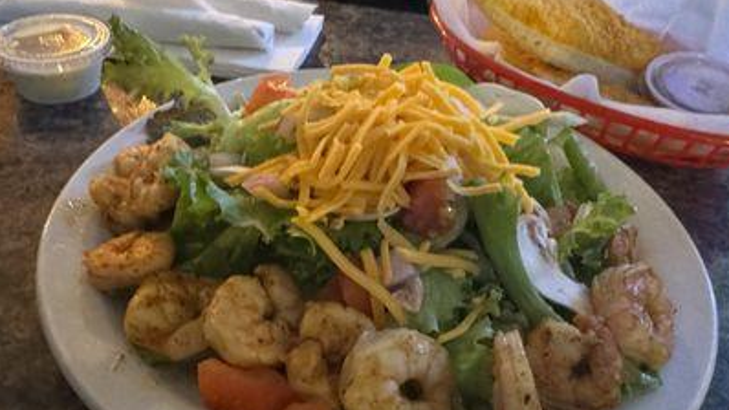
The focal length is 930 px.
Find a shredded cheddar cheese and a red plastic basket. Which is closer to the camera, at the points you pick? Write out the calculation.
Shredded cheddar cheese: at (385, 158), depth ≈ 42.8 cm
Red plastic basket: at (616, 121), depth ≈ 54.7 cm
Depths: 42.8 < 54.7
Closer to the camera: shredded cheddar cheese
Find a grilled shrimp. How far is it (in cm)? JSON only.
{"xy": [398, 388], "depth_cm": 37.5}
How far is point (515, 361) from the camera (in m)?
0.384
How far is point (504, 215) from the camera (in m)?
0.436
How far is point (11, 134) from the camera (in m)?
0.544
